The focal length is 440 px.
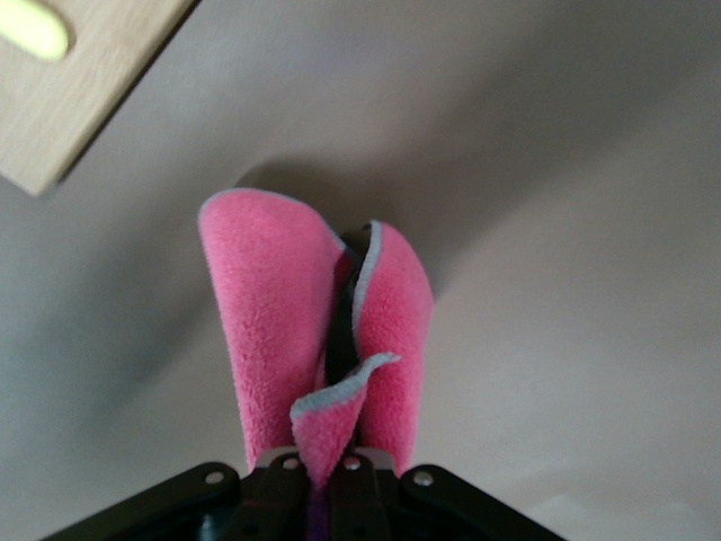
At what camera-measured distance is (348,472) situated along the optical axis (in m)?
0.114

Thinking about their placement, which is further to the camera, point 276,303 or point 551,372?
point 551,372

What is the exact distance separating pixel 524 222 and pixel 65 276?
1.050ft

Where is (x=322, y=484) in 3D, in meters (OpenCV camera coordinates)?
(-0.011, 0.058, 0.119)

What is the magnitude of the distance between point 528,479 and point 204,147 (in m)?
0.431

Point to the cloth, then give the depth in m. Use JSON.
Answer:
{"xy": [272, 327], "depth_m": 0.182}

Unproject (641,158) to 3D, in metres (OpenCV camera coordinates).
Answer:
(0.175, -0.072, 0.271)

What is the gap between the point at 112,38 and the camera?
219mm

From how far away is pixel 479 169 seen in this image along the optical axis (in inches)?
10.72

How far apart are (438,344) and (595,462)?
234mm

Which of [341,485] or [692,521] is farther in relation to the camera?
[692,521]

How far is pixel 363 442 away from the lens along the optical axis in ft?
0.486

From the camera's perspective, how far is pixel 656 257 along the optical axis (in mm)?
309

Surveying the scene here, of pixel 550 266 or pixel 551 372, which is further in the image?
pixel 551 372

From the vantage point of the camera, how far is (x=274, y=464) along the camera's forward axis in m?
0.117

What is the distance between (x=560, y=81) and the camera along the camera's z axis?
0.247 meters

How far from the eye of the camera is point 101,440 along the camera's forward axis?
392 mm

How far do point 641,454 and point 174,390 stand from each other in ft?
1.462
